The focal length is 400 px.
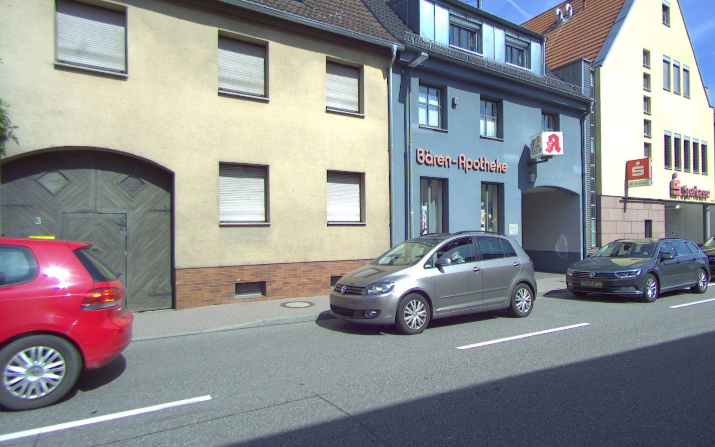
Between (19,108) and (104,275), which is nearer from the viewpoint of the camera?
(104,275)

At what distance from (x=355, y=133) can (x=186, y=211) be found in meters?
4.37

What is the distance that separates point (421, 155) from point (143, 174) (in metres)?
6.84

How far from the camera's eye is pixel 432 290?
20.7 ft

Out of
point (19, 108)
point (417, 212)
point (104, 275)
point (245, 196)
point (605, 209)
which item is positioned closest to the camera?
point (104, 275)

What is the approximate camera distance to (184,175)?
26.3 feet

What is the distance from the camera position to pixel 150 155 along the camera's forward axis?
25.4 feet

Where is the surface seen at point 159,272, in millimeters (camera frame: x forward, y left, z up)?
(8061, 3963, -953)

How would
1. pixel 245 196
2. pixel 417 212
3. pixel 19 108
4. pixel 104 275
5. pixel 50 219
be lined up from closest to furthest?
pixel 104 275, pixel 19 108, pixel 50 219, pixel 245 196, pixel 417 212

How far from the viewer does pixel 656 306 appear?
26.0 feet

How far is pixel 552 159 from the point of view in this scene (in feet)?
46.8

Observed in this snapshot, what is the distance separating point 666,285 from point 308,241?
880 centimetres

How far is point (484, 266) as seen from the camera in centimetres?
701

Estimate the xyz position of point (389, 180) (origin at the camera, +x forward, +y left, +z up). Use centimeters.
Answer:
(1047, -85, 109)

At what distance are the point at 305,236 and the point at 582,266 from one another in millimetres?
6738

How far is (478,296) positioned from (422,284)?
134 centimetres

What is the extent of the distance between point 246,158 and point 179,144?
52.7 inches

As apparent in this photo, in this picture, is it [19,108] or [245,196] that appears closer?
[19,108]

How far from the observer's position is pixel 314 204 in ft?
31.0

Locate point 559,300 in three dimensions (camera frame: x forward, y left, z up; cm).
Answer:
(921, -471, -172)

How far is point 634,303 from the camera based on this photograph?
27.4 feet

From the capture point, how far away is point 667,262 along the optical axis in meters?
9.73

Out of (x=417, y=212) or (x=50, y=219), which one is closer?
(x=50, y=219)
